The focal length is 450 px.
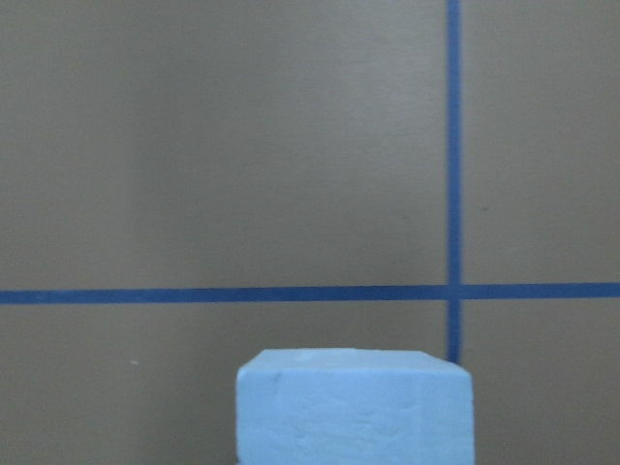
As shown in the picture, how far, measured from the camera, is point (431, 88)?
0.32 meters

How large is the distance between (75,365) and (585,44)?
42.4 centimetres

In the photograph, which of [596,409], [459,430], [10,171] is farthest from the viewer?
[10,171]

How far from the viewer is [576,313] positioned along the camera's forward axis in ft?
0.97

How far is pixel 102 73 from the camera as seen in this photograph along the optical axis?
0.32 metres

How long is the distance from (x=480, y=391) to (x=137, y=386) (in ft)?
0.74

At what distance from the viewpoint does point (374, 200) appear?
308 millimetres

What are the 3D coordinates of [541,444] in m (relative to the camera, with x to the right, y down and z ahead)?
(0.148, 0.137, 0.285)

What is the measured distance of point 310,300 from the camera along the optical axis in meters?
0.30

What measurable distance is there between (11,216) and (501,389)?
1.170 ft

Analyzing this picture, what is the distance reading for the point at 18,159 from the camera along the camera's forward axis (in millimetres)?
321

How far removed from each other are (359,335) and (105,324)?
17.3 centimetres

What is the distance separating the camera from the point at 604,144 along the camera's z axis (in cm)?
31.3

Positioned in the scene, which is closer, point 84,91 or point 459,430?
point 459,430

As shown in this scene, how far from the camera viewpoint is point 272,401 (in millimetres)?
114

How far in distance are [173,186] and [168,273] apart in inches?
2.40

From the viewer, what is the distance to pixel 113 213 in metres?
0.31

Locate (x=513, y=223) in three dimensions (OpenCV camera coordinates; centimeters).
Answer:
(14.0, -0.5, 30.7)

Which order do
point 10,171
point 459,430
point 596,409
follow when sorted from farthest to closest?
point 10,171 → point 596,409 → point 459,430

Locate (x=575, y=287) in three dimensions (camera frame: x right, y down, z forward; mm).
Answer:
(178, 38, 299)

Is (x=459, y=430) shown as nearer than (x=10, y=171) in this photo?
Yes

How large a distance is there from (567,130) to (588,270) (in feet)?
0.33

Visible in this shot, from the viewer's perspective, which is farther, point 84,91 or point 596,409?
point 84,91
